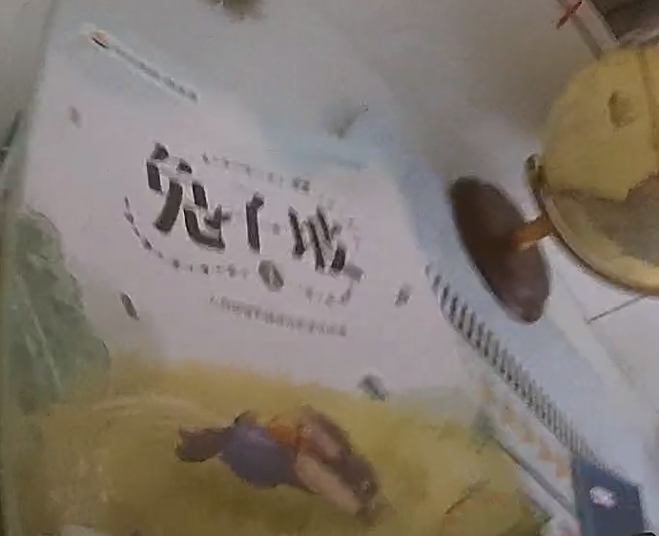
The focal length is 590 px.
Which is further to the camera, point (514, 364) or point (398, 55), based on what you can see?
point (398, 55)

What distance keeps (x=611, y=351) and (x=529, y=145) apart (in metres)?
0.305

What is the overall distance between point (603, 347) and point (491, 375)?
0.334 m

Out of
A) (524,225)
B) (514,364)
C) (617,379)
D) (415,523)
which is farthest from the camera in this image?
(617,379)

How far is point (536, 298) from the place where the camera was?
0.479 metres

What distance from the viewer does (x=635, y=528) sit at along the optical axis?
0.470 meters

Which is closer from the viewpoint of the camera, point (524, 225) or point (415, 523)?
point (415, 523)

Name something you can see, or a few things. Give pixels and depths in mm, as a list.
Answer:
- brass globe (655, 180): 339 mm

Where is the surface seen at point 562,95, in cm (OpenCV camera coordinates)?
(16.9, -13.4, 40.2)

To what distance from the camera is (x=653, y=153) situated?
33.6 centimetres

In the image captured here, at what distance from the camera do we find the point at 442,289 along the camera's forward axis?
39.2 cm

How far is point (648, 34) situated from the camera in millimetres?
454

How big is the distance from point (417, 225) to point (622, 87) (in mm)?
177

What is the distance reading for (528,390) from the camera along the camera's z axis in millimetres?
418

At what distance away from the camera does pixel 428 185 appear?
1.494 feet

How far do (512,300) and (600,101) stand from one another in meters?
0.177

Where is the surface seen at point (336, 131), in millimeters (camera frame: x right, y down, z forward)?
(4, -93, 389)

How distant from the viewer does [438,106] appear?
0.529 metres
